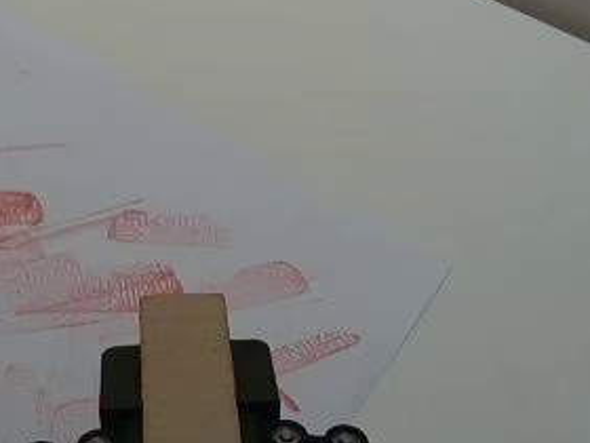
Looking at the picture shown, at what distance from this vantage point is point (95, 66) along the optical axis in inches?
10.70

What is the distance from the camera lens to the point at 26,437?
7.08 inches

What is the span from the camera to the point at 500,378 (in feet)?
0.735

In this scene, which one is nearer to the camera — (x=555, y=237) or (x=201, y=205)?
(x=201, y=205)

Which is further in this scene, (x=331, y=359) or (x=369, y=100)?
(x=369, y=100)

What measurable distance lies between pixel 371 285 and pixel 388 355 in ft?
0.071

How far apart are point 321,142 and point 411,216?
0.038 m

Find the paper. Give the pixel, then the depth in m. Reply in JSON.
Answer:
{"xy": [22, 144], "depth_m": 0.241}

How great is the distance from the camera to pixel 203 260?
22.7cm

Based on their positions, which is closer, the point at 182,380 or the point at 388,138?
the point at 182,380

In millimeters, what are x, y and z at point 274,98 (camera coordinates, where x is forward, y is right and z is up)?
(279, -7, 41)

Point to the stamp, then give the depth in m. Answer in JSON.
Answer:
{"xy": [186, 395], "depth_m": 0.155}

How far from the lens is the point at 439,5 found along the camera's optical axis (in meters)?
0.339

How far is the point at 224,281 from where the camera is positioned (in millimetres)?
223

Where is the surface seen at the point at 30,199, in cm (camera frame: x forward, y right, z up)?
(22.7, -7.5, 0.6)

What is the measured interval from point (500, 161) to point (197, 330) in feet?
0.483

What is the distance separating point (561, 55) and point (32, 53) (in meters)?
0.195

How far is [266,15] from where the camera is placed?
12.23 inches

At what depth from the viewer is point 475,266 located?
0.247m
